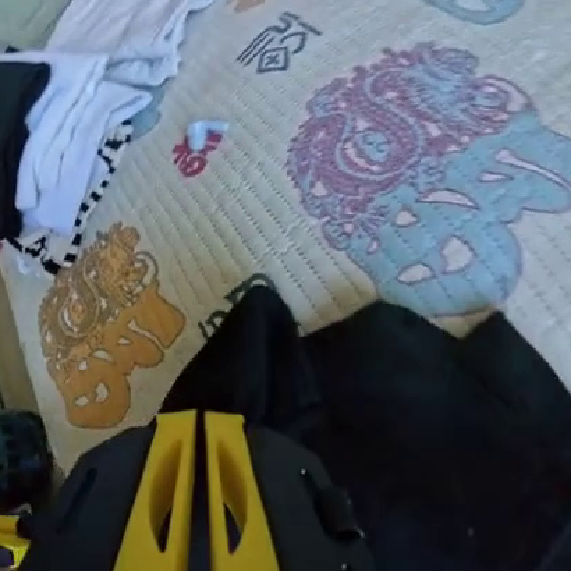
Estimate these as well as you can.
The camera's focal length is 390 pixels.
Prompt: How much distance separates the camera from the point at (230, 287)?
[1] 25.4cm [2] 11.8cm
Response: [1] 25.4cm

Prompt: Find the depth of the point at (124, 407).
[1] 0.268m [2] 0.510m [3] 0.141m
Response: [1] 0.268m

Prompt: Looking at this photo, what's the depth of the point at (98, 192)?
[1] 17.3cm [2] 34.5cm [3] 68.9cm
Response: [2] 34.5cm

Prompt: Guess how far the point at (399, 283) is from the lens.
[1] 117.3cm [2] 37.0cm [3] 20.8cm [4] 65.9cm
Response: [3] 20.8cm

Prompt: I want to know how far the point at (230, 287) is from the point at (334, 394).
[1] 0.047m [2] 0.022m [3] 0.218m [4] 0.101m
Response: [4] 0.101m

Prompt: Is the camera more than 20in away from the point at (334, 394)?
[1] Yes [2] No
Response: [2] No

